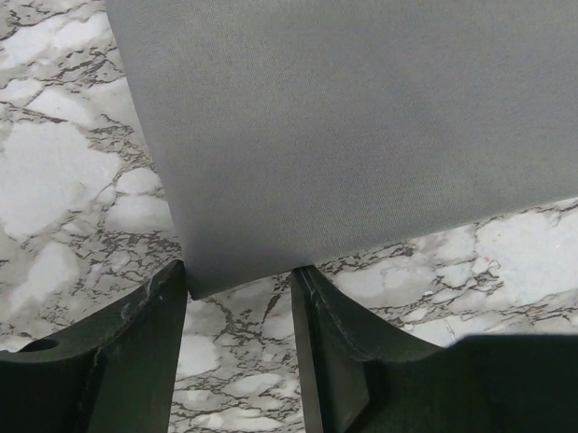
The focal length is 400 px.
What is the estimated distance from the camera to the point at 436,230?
16.6 centimetres

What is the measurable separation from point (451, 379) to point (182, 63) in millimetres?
137

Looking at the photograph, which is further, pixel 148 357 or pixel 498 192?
pixel 498 192

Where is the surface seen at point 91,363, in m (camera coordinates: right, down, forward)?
(-0.031, 0.023, 0.060)

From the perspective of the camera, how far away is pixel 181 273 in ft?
0.439

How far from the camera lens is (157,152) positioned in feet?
0.502

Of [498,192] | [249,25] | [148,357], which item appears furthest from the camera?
[498,192]

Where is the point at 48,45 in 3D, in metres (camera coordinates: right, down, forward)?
(-0.088, -0.063, 0.141)

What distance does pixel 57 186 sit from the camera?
155 millimetres

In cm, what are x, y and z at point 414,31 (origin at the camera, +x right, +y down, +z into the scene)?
(4.3, -6.4, 14.2)

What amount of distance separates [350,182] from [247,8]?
7.2 cm

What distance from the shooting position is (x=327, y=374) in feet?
0.273

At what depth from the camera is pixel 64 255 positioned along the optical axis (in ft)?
0.535

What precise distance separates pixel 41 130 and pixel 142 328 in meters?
0.105

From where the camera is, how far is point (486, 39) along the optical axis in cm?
14.4

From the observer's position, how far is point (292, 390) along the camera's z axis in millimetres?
186

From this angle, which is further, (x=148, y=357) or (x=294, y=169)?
(x=294, y=169)

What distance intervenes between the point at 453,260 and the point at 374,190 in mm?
47

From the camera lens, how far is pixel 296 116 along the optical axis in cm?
15.0

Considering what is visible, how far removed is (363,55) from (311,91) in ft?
0.072

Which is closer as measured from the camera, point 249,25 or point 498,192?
point 249,25

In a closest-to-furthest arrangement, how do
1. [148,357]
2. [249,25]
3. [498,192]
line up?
[148,357] → [249,25] → [498,192]

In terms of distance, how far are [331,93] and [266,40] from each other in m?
0.030
